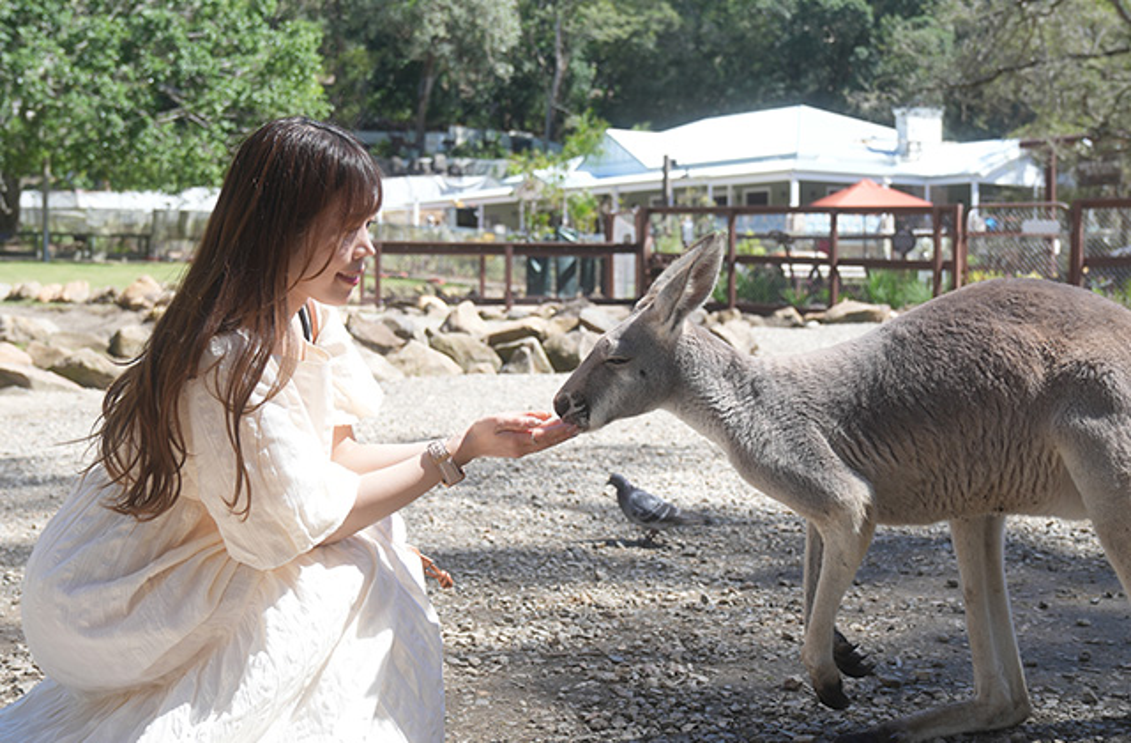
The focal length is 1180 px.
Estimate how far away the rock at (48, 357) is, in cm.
1006.2
